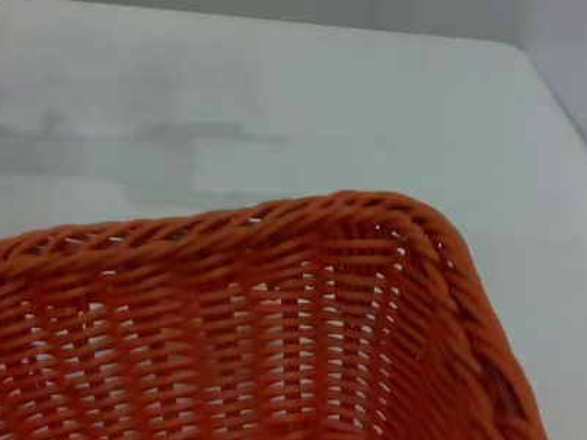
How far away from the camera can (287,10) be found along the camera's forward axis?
2.976 ft

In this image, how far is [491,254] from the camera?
47.4cm

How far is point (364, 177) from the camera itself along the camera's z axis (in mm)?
526

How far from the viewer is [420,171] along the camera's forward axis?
0.539 meters

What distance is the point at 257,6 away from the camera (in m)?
0.904
